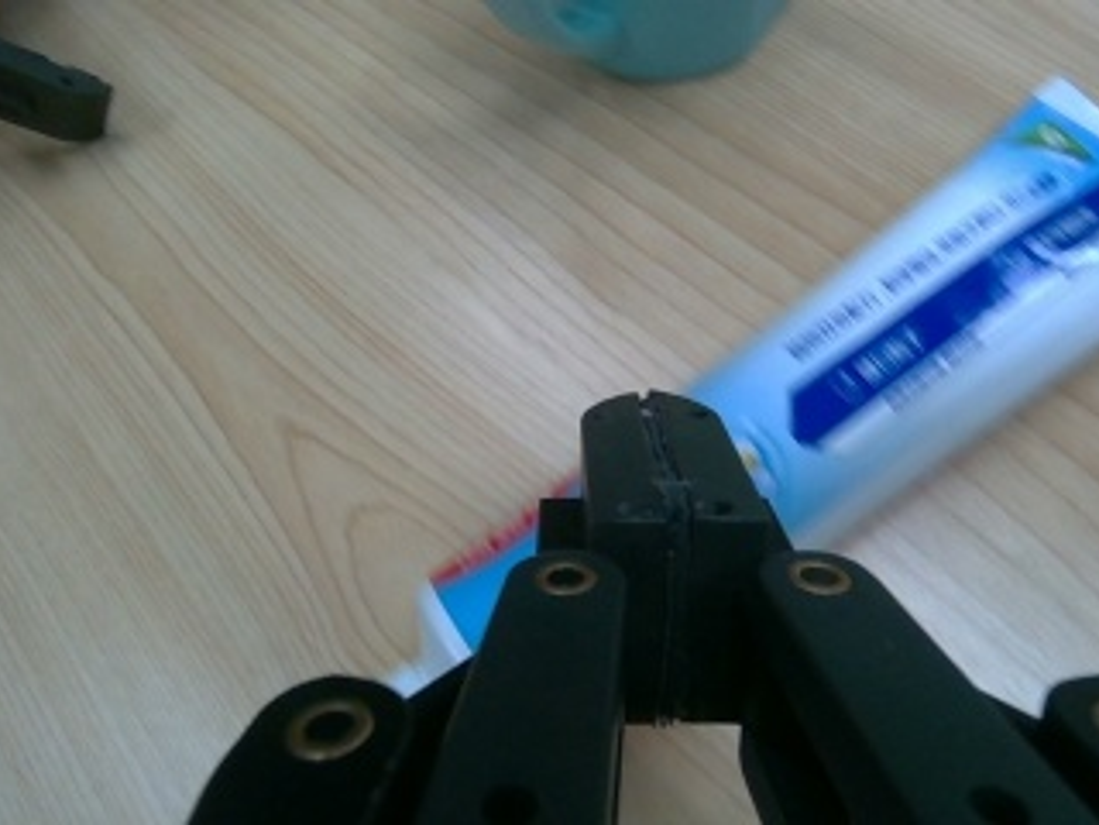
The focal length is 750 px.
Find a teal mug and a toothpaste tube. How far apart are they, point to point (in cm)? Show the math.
Teal mug: at (647, 39), depth: about 19.8 cm
Toothpaste tube: at (1073, 232), depth: about 15.0 cm
Gap across the image: about 10.3 cm
Depth gap = 19.8 - 15.0 = 4.8 cm
Straight-line distance = sqrt(gap across the image^2 + depth gap^2) = sqrt(10.3^2 + 4.8^2) = 11.4 cm
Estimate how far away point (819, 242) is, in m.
0.18
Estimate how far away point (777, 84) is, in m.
0.20
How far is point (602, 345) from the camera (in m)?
0.18
